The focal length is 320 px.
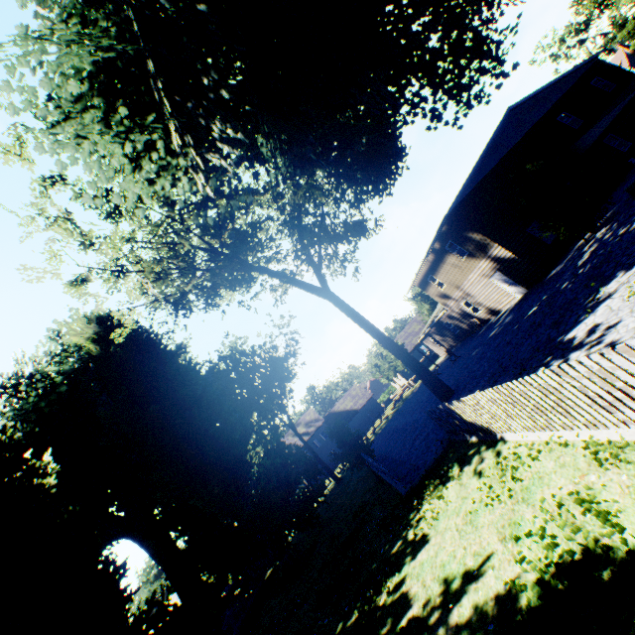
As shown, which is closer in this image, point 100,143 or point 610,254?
point 100,143

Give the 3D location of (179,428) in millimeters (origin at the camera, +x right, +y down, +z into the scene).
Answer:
(-9815, 7845, 22516)

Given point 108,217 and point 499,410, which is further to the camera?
point 108,217

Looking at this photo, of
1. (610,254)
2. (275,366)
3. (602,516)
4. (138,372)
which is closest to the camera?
(602,516)

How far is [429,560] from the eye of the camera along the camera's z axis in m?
6.62

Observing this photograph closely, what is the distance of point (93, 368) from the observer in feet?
76.5

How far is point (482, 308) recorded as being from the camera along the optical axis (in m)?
25.5

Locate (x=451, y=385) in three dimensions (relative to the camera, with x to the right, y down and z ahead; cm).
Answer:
(806, 407, 1903)

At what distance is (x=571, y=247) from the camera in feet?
62.7

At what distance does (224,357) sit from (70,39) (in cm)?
3574

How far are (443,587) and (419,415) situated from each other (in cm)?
1641

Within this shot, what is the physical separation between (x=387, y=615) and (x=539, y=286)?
18.6 m

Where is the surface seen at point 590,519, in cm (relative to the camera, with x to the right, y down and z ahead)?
(345, 255, 401)

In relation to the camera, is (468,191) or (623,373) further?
(468,191)

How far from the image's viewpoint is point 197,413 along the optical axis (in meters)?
22.5

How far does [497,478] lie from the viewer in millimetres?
6691

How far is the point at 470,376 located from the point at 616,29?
57094mm

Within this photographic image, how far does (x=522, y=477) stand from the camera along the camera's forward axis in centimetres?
596

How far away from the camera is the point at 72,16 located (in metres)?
7.03

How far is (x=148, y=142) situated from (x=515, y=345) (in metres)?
16.3

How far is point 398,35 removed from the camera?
366 inches

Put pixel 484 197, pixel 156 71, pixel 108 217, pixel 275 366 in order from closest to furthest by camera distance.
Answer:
1. pixel 156 71
2. pixel 108 217
3. pixel 484 197
4. pixel 275 366

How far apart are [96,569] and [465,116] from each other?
20852 mm
